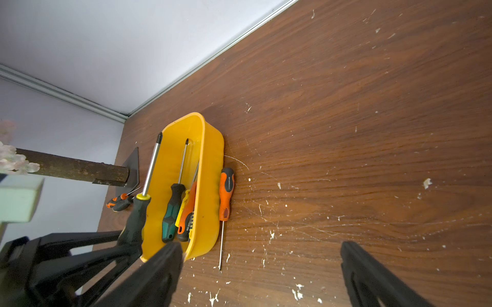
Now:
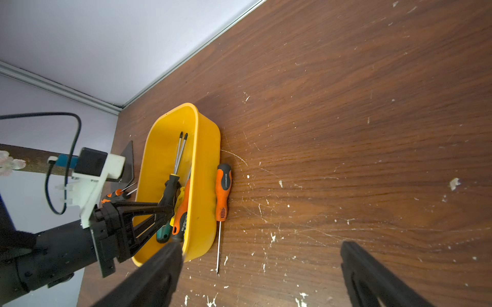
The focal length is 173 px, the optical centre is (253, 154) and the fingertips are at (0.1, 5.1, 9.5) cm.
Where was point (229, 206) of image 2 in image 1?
[231, 206]
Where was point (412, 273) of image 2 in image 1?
[393, 262]
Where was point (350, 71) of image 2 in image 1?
[340, 86]
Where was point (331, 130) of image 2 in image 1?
[324, 138]
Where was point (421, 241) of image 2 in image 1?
[400, 234]
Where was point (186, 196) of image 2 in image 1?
[192, 198]
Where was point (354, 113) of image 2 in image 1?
[343, 123]
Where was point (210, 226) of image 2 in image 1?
[214, 225]
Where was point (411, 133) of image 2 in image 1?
[392, 141]
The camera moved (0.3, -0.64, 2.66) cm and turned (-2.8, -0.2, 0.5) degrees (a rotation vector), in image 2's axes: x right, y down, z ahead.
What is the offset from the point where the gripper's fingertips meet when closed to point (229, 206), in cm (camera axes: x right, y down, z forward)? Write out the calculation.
Match in image 1: (231, 206)
Lens distortion: small
Corrected for the turn = (231, 206) rotated by (2.8, 0.2, -0.5) degrees = (232, 197)
Shift in y = 197 - 206 = -9 px, too small to triangulate
Estimated depth ≈ 28.3 cm
Right of the camera ≈ -3.9 cm
Down from the camera ≈ 7.9 cm
Offset = (right, down, depth) - fingertips = (-3.9, 7.9, 28.3) - (0.1, 5.1, 9.5) = (-4.0, 2.8, 18.8) cm
Is that point where the fingertips would close? no
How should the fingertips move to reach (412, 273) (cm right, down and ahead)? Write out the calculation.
Match in image 1: (393, 262)
Lens distortion: small
Corrected for the turn = (393, 262) rotated by (2.8, 0.2, -0.5) degrees = (391, 250)
Shift in y = 250 - 273 = -23 px
Pixels from centre = 250 - 154 = 96 px
Depth = (focal length × move down - pixels from centre × move ahead) / shift = (173 × (-0.64) - 96 × 2.66) / (-23) = (-110.72 - 255.36) / (-23) = -366.08 / (-23) = 15.9 cm
Right of the camera ≈ 14.7 cm
Down from the camera ≈ 10.4 cm
Offset = (right, down, depth) - fingertips = (14.7, 10.4, 15.9) - (0.1, 5.1, 9.5) = (14.6, 5.3, 6.4) cm
Is that point where the fingertips would close? no
